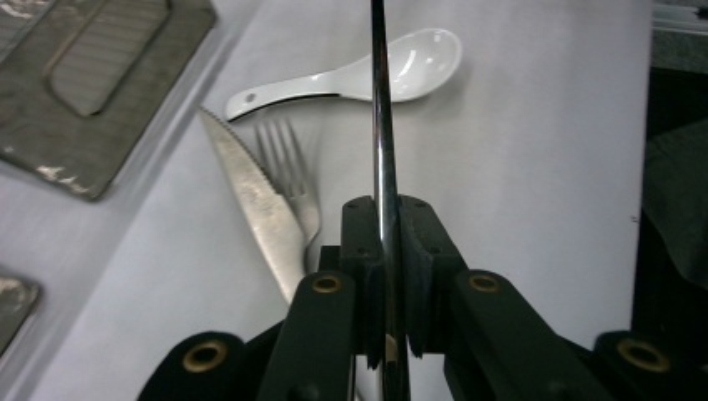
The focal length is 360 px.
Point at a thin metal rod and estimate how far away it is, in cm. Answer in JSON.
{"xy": [394, 371], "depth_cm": 7.9}
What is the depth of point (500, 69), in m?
0.205
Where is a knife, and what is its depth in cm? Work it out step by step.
Location: (271, 219)
Edges: (240, 207), (275, 191)
Apparent span = √((275 - 240)² + (207 - 191)²) = 38 px
True span ≈ 1.8 cm
Depth = focal length · true span / apparent span = 360 · 1.8 / 38 = 17.1 cm
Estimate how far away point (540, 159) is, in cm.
18.0
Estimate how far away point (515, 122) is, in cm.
19.0
